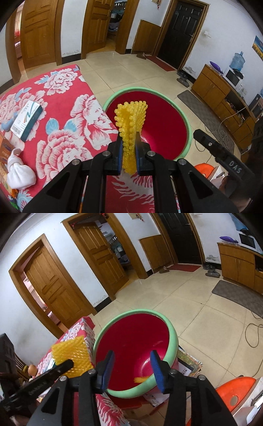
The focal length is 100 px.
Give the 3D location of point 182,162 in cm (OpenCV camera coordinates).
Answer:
(4.1, 4.2, 6.3)

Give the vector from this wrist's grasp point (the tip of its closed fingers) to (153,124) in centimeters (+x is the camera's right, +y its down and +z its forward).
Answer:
(9.5, 3.1, 26.5)

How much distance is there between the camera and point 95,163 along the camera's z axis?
0.209ft

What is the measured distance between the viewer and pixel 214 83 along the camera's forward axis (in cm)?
114.6

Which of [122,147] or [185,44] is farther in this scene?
[185,44]

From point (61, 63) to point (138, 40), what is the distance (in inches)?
66.26

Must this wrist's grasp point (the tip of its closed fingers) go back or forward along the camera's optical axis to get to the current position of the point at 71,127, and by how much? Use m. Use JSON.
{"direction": "forward", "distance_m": 0.031}

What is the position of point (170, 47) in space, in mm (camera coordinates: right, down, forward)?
(1020, -1580, 2111)

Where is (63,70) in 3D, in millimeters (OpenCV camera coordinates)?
(-230, -129, 273)

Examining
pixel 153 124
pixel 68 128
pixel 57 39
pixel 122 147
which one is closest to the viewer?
pixel 122 147

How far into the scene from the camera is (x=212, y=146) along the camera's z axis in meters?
0.101

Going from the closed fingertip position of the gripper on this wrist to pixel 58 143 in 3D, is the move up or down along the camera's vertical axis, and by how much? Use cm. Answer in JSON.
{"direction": "down", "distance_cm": 2.6}

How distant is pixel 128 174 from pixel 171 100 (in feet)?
0.830

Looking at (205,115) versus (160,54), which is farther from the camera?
(160,54)

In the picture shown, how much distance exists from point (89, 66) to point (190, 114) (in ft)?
5.324

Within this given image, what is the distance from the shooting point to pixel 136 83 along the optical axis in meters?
1.317

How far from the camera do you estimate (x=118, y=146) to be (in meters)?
0.089

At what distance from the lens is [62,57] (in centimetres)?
121.5

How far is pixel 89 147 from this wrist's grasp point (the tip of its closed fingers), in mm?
75

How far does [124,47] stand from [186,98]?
161.2 centimetres

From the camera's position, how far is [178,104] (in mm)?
1211

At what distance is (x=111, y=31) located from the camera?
2701mm

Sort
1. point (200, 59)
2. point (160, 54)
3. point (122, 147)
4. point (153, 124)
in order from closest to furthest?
point (122, 147), point (153, 124), point (200, 59), point (160, 54)

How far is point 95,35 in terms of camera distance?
63.94 inches

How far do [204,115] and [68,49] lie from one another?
92.31 inches

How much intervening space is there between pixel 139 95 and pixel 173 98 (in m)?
1.123

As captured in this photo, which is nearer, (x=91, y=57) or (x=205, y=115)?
(x=205, y=115)
